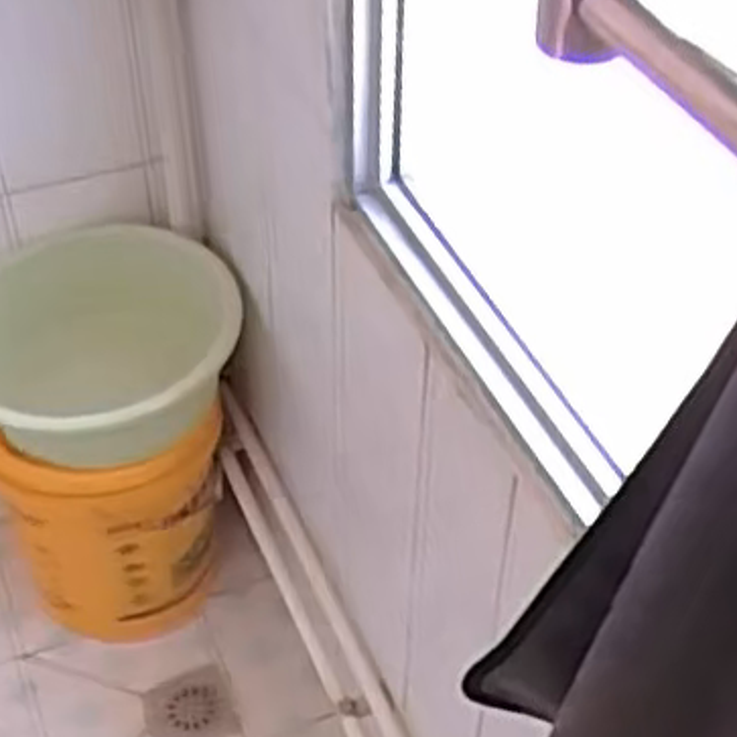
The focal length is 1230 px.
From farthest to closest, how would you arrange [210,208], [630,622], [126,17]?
1. [210,208]
2. [126,17]
3. [630,622]

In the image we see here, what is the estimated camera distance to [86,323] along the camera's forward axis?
1628 millimetres

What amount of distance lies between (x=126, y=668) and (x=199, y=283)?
0.536 metres

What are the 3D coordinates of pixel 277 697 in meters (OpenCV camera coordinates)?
(-0.125, 0.451, 1.651)

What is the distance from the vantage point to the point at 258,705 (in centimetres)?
165.4

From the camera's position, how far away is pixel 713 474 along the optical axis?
1.421 ft

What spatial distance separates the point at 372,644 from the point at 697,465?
95.4 centimetres

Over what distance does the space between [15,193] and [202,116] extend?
236mm

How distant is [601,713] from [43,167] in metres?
1.087

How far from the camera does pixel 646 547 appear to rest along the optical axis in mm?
458

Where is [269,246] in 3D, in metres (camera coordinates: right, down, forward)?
(-0.131, -0.157, 1.611)

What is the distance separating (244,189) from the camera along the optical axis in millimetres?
1555

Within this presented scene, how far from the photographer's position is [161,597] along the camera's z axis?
1610mm

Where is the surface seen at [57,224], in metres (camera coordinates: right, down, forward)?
(-0.368, -0.169, 1.456)

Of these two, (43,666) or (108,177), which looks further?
(43,666)

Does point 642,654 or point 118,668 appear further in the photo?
point 118,668

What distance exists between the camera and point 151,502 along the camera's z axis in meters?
1.442

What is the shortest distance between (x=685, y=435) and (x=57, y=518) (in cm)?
114.0

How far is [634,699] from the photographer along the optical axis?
1.623 feet

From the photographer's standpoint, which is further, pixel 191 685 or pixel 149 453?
pixel 191 685

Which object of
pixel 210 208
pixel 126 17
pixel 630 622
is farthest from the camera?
pixel 210 208

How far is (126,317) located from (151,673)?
0.475 meters

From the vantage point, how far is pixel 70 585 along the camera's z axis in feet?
5.158
